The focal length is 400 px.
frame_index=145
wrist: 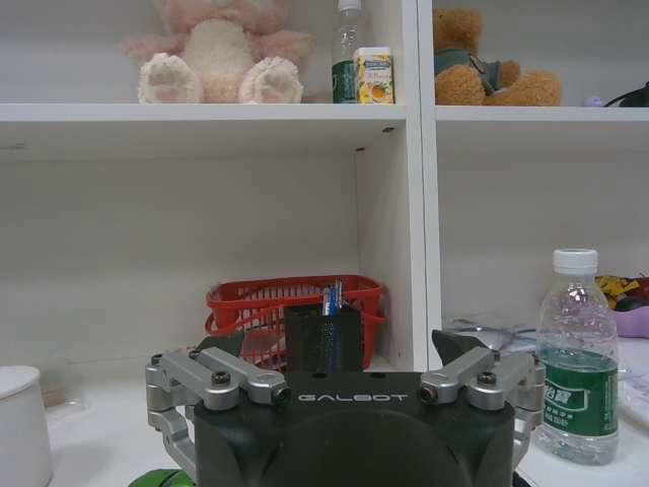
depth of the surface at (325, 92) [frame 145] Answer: ~657 millimeters
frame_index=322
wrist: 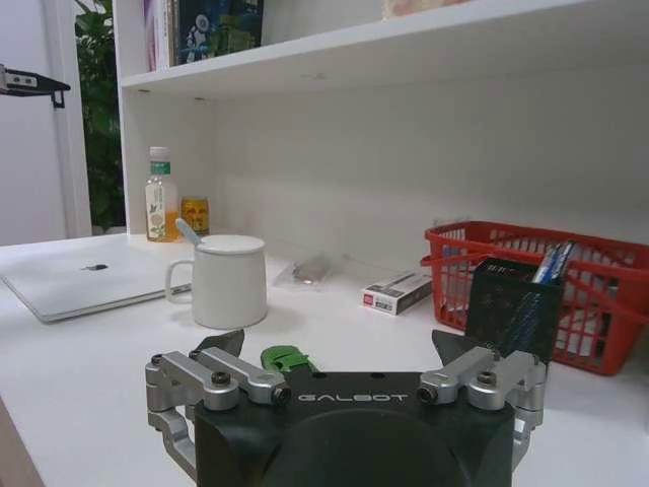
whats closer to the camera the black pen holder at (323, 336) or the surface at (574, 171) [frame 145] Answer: the black pen holder at (323, 336)
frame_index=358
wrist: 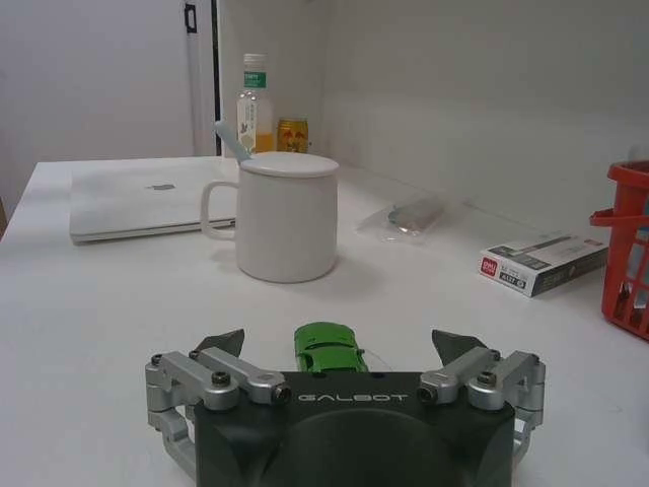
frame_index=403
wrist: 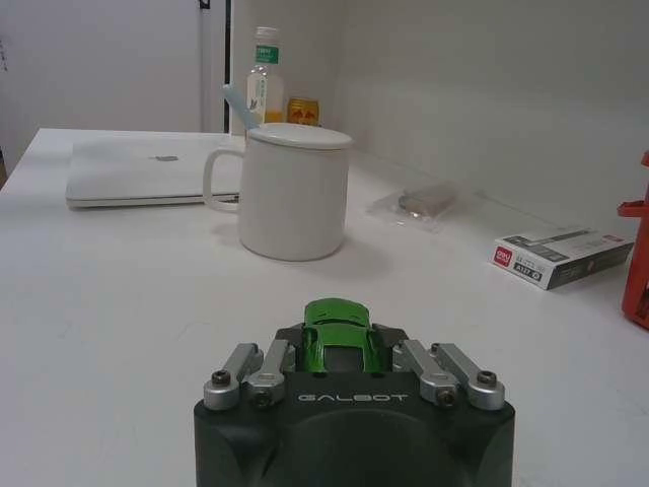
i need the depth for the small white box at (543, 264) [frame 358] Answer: ~348 millimeters
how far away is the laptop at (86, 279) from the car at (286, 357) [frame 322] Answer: ~377 millimeters
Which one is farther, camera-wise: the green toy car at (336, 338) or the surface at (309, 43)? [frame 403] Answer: the surface at (309, 43)
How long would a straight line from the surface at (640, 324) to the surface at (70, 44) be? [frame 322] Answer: ~2468 millimeters
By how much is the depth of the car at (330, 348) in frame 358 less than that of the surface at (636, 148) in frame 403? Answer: 187 millimeters
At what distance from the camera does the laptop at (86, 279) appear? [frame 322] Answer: ~573 millimeters
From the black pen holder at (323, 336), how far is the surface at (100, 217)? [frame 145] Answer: ~439 millimeters
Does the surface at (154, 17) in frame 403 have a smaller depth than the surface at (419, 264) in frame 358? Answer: no
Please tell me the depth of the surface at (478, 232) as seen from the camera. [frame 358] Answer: ~488 millimeters
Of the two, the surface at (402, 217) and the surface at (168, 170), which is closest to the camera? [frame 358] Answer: the surface at (402, 217)
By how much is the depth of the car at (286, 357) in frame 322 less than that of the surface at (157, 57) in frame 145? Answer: 74 millimeters
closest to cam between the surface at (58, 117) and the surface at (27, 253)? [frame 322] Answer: the surface at (27, 253)
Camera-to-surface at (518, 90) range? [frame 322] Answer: ~554 millimeters
